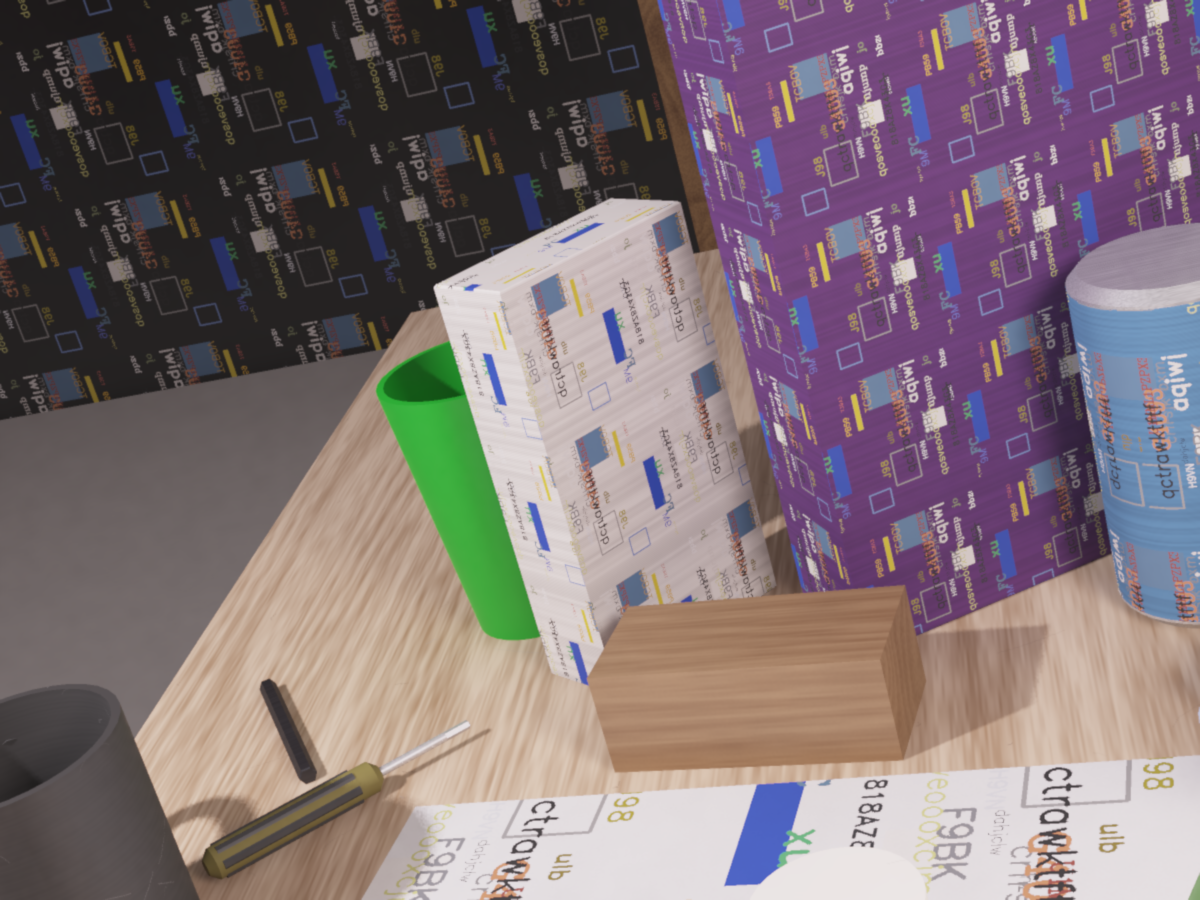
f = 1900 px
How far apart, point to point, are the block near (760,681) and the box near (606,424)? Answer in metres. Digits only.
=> 0.114
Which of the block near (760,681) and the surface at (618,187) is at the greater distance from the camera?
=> surface at (618,187)
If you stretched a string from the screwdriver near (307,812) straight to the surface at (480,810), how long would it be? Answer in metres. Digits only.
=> 0.061
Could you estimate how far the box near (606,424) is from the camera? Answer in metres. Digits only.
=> 0.671
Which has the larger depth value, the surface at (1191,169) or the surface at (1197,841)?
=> surface at (1191,169)
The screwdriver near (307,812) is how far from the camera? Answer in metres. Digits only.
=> 0.655
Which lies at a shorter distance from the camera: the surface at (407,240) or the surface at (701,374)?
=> surface at (701,374)
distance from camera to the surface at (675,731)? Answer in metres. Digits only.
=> 0.629
